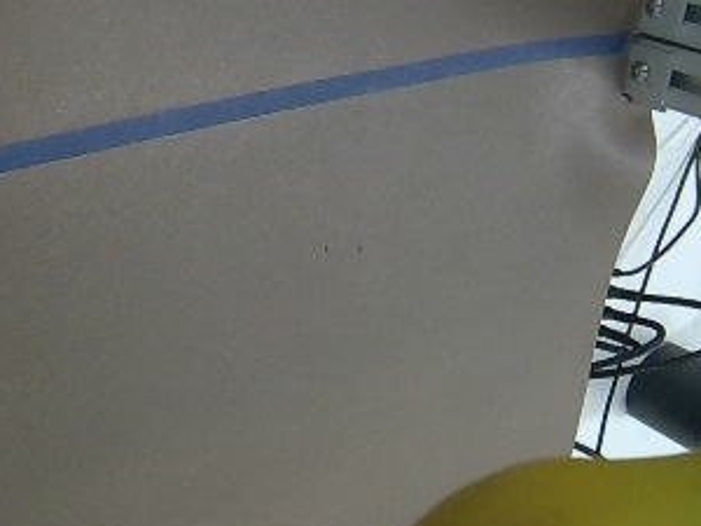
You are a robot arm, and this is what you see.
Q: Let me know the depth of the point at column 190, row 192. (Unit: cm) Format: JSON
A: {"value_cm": 43.2}
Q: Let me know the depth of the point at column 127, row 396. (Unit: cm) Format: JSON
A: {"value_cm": 45.2}
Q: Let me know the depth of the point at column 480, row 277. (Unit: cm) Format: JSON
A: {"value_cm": 57.4}
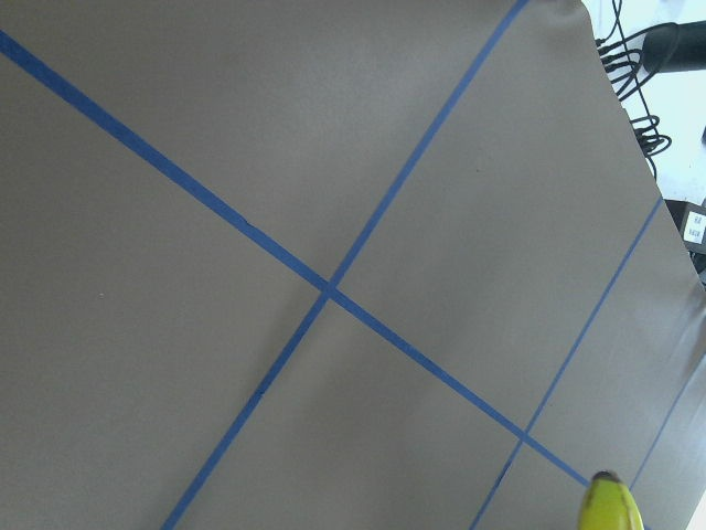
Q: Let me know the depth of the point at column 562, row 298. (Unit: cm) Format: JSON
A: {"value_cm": 64.9}
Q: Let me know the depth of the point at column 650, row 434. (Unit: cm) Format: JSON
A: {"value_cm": 90.5}
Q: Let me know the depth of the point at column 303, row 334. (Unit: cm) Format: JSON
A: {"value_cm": 43.7}
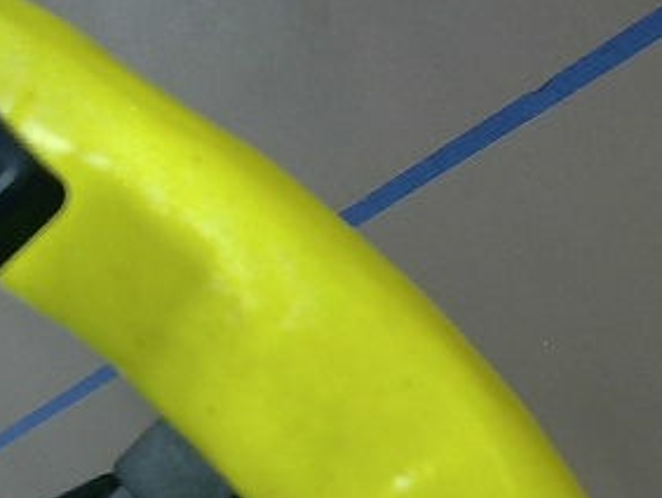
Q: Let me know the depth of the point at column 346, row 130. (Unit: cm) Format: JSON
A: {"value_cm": 51.9}
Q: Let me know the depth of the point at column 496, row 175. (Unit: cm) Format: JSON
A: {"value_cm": 46.8}
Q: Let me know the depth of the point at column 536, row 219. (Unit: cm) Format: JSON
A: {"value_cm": 46.1}
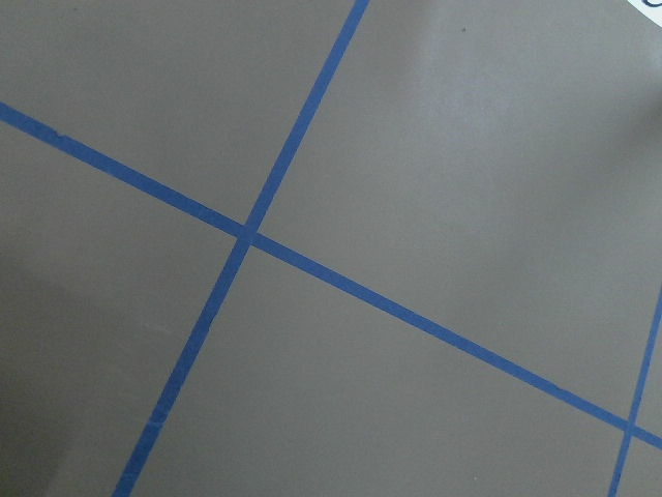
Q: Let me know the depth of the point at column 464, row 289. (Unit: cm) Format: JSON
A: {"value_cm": 39.8}
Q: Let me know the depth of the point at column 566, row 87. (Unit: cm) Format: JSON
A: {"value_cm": 45.4}
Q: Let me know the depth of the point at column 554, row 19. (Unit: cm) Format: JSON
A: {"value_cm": 45.5}
